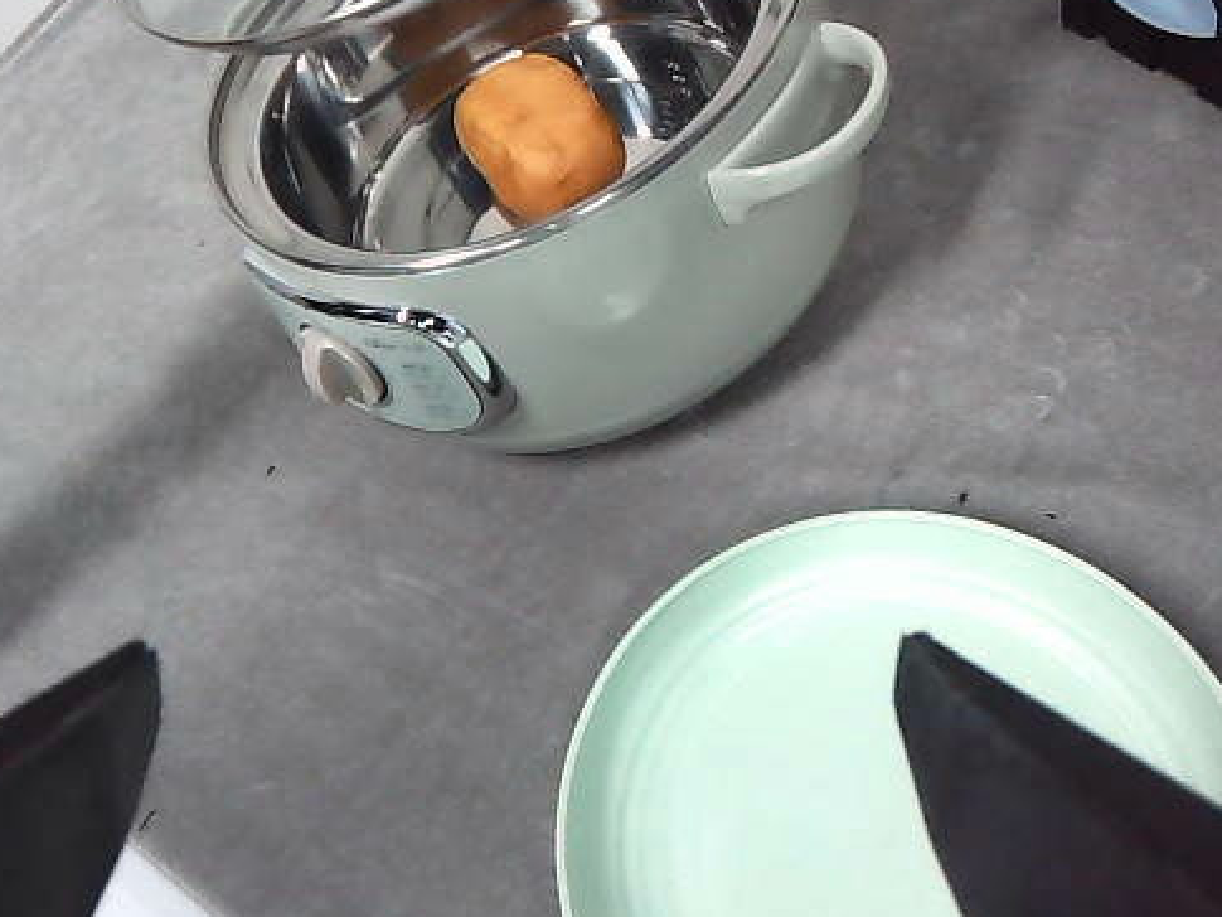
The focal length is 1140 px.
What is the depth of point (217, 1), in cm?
79.0
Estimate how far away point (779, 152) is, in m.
0.373
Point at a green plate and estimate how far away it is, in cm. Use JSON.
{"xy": [744, 852], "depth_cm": 35.6}
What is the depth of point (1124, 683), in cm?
34.0
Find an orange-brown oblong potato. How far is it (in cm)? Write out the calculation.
Pixel: (537, 134)
Endpoints: (480, 171), (593, 99)
Size in pixels = √((593 - 480)² + (171 - 99)²) = 134 px
Real size ≈ 5.4 cm
Depth = focal length × real size / size in pixels = 1140 × 5.4 / 134 = 45.9 cm
